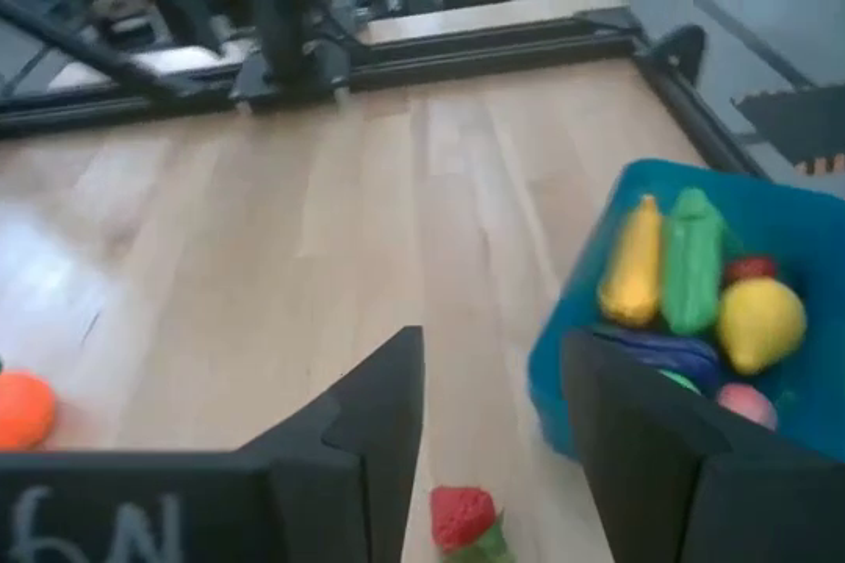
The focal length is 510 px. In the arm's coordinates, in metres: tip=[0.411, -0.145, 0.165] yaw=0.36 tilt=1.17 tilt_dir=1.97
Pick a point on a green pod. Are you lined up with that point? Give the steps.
Green pod: pixel (695, 221)
Spot straight below the gripper: below the image
Gap right in the image ≈ 0.128 m
Gap up in the image ≈ 0.173 m
Image right, in the arm's axes = (cos(yaw), sin(yaw)) = (cos(0.36), sin(0.36)) = (0.936, 0.352)
Image up, in the arm's axes = (-sin(yaw), cos(yaw)) = (-0.352, 0.936)
Move = gap right * image right + gap up * image up = 0.128 * (0.936, 0.352) + 0.173 * (-0.352, 0.936) = (0.059, 0.207) m
New position = tip + move = (0.411, -0.145) + (0.059, 0.207) = (0.470, 0.062) m
Length of the move = sqrt(0.059^2 + 0.207^2) = 0.215 m
Lined up (within 0.02 m)? 0.215 >= 0.02, so no
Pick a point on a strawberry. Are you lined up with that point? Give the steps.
Strawberry: pixel (462, 505)
Spot straight below the gripper: below the image
Gap right in the image ≈ -0.015 m
Gap up in the image ≈ 0.032 m
Image right, in the arm's axes = (cos(yaw), sin(yaw)) = (cos(0.36), sin(0.36)) = (0.936, 0.352)
Image up, in the arm's axes = (-sin(yaw), cos(yaw)) = (-0.352, 0.936)
Move = gap right * image right + gap up * image up = -0.015 * (0.936, 0.352) + 0.032 * (-0.352, 0.936) = (-0.025, 0.025) m
New position = tip + move = (0.411, -0.145) + (-0.025, 0.025) = (0.386, -0.120) m
Length of the move = sqrt((-0.025)^2 + 0.025^2) = 0.035 m
Lined up (within 0.02 m)? 0.035 >= 0.02, so no
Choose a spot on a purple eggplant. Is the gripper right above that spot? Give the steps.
Purple eggplant: pixel (681, 354)
Spot straight below the gripper: below the image
Gap right in the image ≈ 0.102 m
Gap up in the image ≈ 0.098 m
Image right, in the arm's axes = (cos(yaw), sin(yaw)) = (cos(0.36), sin(0.36)) = (0.936, 0.352)
Image up, in the arm's axes = (-sin(yaw), cos(yaw)) = (-0.352, 0.936)
Move = gap right * image right + gap up * image up = 0.102 * (0.936, 0.352) + 0.098 * (-0.352, 0.936) = (0.061, 0.128) m
New position = tip + move = (0.411, -0.145) + (0.061, 0.128) = (0.472, -0.017) m
Length of the move = sqrt(0.061^2 + 0.128^2) = 0.142 m
Lined up (within 0.02 m)? 0.142 >= 0.02, so no
